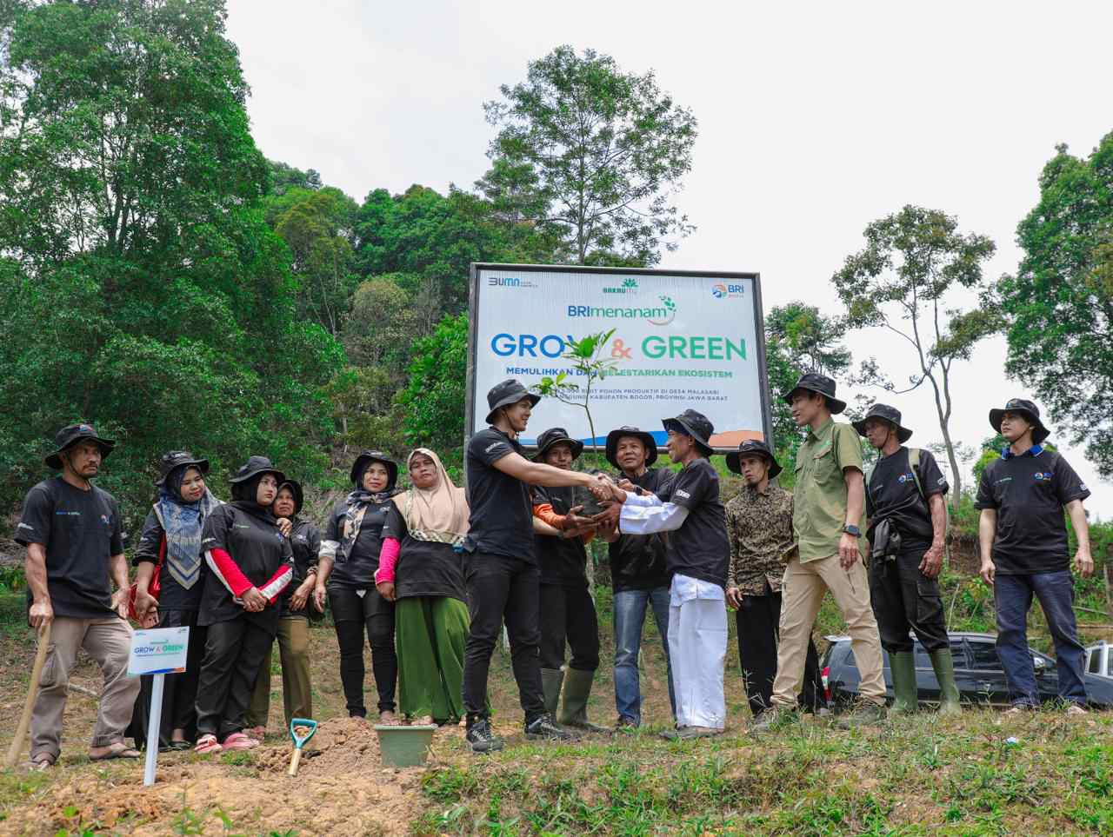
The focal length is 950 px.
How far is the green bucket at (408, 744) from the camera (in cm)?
406.6
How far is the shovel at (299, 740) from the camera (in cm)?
444.5
